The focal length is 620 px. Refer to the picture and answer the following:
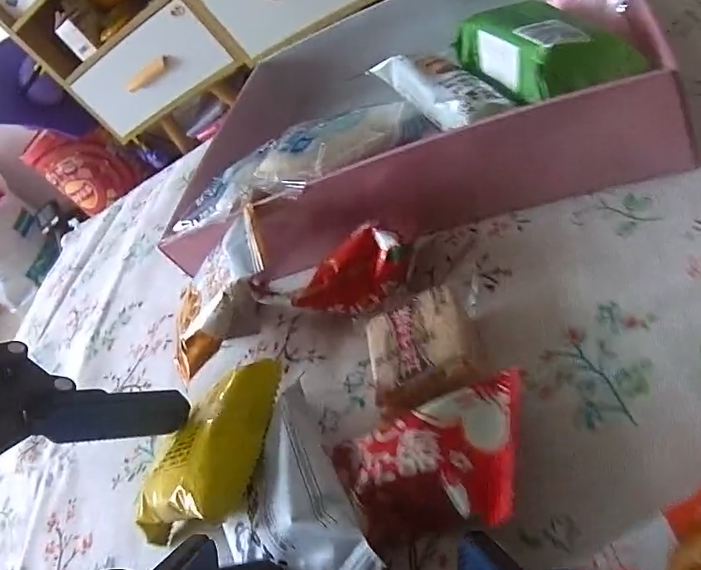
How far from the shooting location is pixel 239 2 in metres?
1.079

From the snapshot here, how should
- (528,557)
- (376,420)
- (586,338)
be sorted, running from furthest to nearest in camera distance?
1. (376,420)
2. (586,338)
3. (528,557)

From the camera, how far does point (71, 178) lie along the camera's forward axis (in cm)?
149.5

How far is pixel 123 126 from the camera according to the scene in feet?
4.336

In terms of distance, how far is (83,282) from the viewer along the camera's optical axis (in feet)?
1.606

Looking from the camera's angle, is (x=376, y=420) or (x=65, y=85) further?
(x=65, y=85)

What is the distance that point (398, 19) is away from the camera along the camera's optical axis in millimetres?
383

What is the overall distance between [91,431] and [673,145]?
23.5 cm

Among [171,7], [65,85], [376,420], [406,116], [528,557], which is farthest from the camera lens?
[65,85]

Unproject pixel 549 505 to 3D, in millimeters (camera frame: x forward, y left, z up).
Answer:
(157, -56, -59)

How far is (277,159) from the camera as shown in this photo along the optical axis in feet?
0.925

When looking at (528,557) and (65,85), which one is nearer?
(528,557)

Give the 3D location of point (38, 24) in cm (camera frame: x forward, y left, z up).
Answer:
(117.7, 68.1, 61.5)

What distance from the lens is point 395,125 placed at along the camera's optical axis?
306 millimetres

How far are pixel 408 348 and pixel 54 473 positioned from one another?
0.240m

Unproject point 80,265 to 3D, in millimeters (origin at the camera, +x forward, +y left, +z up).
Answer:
(514, 238, 24)

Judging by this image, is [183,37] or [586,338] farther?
[183,37]

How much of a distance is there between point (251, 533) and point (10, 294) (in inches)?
74.69

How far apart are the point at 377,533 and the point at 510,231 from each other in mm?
131

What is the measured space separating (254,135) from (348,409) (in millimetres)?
227

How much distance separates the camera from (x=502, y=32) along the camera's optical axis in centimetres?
25.2

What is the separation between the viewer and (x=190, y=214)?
0.986 ft

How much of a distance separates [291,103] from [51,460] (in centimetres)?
28.5
